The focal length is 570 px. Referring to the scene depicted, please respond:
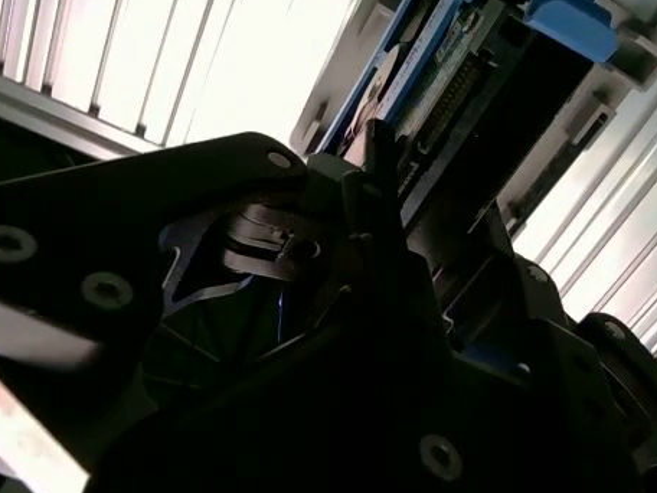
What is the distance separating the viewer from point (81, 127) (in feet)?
1.596

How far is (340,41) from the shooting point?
0.419 metres

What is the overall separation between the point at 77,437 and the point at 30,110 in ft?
1.607

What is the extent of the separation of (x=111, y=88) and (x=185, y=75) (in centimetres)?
6.3

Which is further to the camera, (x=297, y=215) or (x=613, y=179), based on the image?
(x=613, y=179)

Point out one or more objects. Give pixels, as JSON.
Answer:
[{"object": "disk", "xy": [483, 80]}]

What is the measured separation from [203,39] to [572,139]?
29.0cm

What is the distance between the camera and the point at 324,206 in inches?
4.58

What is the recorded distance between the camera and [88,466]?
0.065m

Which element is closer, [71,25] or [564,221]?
[71,25]

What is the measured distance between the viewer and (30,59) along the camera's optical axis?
1.511 ft

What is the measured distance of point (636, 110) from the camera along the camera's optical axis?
1.386ft

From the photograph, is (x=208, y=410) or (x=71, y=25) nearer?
(x=208, y=410)

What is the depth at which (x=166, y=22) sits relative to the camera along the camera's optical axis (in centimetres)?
43.3

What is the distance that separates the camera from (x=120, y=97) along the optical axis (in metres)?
0.469

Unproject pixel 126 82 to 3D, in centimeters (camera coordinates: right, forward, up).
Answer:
(-16.1, 46.2, 13.1)

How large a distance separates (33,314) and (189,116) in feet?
1.399

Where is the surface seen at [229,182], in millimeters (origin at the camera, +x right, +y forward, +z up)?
(-17, 101, 11)
